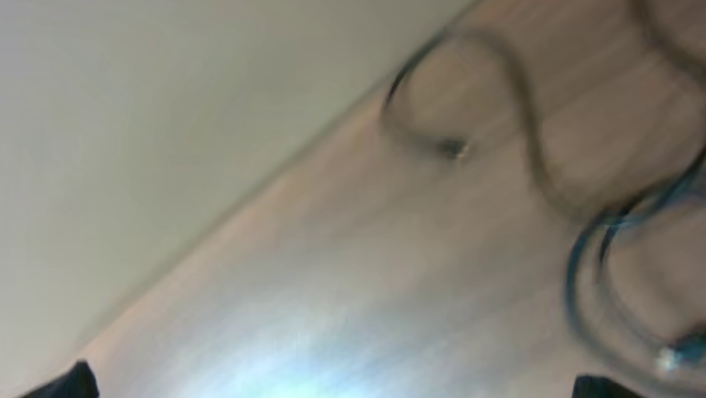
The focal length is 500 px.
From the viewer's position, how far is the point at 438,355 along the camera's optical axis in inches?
16.11

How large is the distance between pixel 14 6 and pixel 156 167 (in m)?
0.19

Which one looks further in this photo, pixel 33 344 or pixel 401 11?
pixel 33 344

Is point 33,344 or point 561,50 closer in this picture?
point 561,50

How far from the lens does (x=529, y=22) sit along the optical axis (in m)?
0.43

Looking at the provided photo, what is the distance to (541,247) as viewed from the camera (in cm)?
38.6

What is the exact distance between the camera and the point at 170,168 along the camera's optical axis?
473mm

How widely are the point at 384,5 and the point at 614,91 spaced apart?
193 millimetres

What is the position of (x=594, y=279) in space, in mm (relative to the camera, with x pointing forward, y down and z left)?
(362, 59, -174)

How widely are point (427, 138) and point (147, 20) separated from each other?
249 mm

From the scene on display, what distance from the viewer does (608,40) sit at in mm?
394

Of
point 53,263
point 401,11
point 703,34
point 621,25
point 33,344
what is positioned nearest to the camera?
point 703,34

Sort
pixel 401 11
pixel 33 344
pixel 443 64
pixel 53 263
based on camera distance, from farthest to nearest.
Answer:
pixel 33 344 > pixel 53 263 > pixel 443 64 > pixel 401 11

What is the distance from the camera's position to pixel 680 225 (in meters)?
0.34

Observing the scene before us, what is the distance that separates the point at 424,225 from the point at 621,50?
0.671ft

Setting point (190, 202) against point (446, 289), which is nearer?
point (446, 289)

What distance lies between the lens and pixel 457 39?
46.4 cm

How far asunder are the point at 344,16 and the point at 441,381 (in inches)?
12.16

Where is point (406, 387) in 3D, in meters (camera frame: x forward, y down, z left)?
(0.418, 0.160, -0.045)

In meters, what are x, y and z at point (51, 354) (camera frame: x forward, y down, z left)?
(0.667, 0.214, 0.415)

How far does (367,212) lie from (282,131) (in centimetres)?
11.8

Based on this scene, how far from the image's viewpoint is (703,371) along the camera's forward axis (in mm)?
318

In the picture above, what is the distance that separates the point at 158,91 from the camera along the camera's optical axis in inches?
15.59
